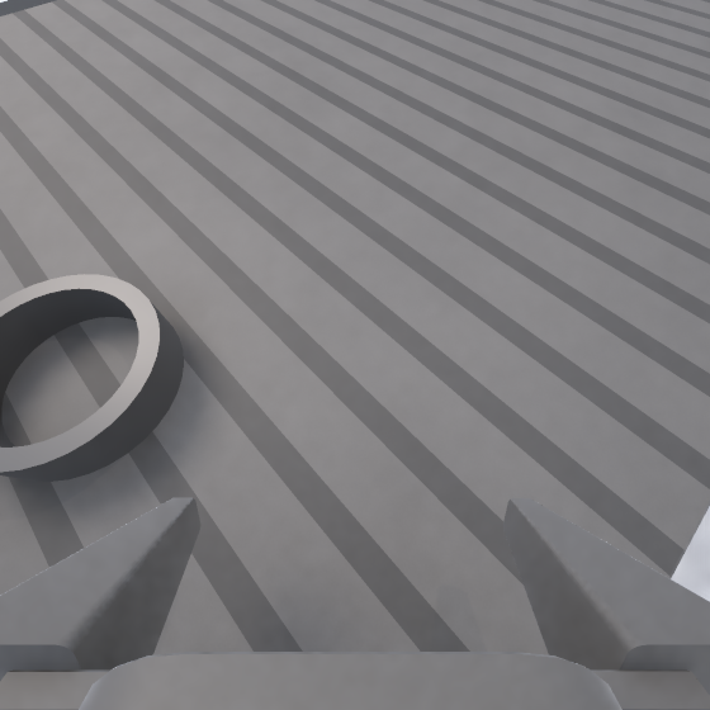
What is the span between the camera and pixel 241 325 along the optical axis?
184 millimetres

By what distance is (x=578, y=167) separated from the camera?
0.800 ft

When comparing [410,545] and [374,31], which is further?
[374,31]

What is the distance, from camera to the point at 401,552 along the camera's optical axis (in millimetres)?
135

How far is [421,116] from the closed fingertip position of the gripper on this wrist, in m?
0.298

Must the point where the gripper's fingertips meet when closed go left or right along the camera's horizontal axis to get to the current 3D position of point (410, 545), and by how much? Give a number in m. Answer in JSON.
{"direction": "right", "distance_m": 0.023}

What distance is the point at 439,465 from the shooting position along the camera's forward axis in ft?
0.491

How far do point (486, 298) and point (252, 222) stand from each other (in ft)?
0.495

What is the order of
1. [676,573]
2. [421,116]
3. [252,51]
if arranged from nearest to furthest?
[421,116] < [252,51] < [676,573]

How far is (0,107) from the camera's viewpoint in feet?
0.943

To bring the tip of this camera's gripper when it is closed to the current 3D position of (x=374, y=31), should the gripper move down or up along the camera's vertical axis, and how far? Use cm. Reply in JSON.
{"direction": "up", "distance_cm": 37.6}

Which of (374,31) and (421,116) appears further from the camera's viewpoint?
(374,31)

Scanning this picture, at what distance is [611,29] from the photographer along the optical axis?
344mm

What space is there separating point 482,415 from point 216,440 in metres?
0.122

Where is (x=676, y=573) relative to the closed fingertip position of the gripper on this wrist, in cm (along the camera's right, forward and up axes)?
(49.0, 41.7, -28.3)

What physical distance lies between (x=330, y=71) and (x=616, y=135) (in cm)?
24.3

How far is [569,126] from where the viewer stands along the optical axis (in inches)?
10.54

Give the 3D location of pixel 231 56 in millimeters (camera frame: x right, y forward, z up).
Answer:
(-117, 325, 281)

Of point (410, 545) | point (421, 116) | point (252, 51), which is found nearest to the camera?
point (410, 545)

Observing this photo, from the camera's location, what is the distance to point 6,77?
1.017 feet

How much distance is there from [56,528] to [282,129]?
284 millimetres

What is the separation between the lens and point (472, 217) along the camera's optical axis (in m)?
0.221

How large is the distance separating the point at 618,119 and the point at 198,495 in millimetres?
387

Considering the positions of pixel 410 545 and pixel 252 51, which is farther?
pixel 252 51

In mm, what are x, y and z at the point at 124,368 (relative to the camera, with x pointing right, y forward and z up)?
(-115, 173, -7)

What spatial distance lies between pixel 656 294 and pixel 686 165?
5.19 inches

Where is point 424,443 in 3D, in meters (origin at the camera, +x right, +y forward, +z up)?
(0.031, 0.154, -0.039)
